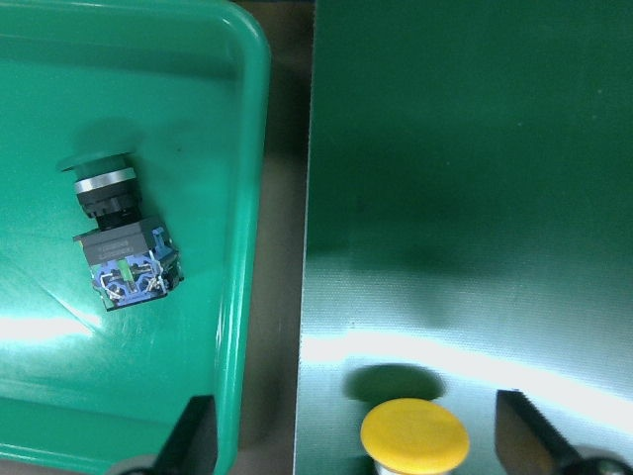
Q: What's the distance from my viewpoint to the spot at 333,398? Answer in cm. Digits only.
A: 19.0
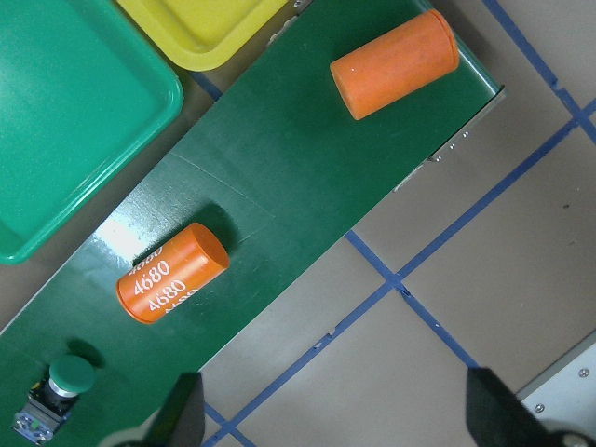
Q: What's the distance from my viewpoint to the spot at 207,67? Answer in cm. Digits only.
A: 37.5
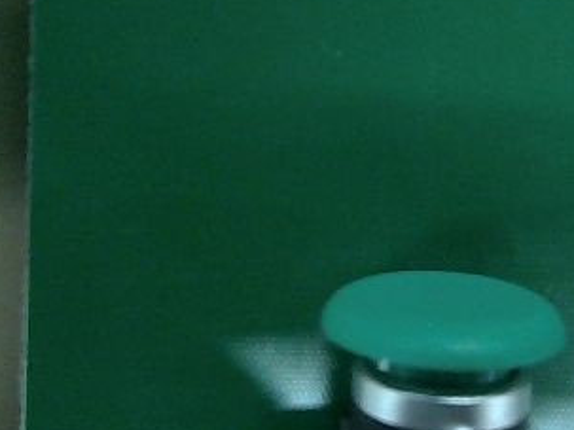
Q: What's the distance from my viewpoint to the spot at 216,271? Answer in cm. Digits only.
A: 15.7
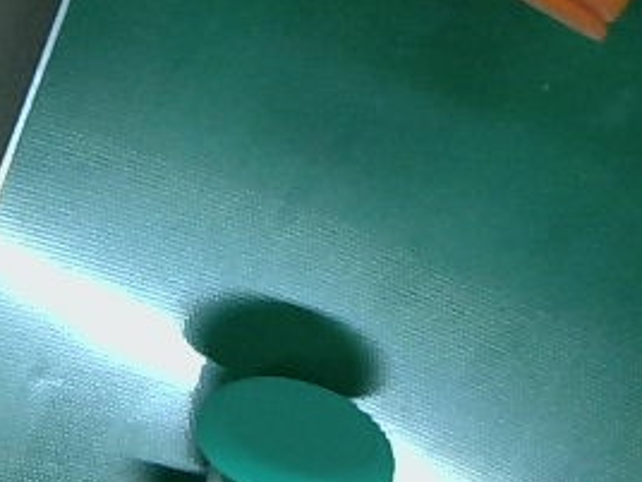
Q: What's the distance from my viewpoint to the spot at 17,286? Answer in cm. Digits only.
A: 21.9
